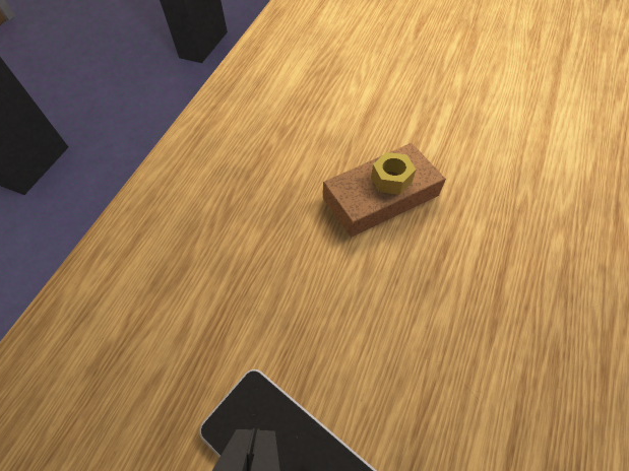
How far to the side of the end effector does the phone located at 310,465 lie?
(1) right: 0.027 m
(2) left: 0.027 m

(1) right: 0.027 m

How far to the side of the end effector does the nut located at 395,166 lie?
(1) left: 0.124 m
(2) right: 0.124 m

(2) right: 0.124 m

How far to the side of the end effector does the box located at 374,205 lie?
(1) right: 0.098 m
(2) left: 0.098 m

(1) right: 0.098 m

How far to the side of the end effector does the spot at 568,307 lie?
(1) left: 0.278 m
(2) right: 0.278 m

(2) right: 0.278 m

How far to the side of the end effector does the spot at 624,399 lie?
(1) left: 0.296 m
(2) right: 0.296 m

(2) right: 0.296 m

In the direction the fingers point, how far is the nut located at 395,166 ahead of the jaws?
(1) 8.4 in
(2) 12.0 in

(2) 12.0 in

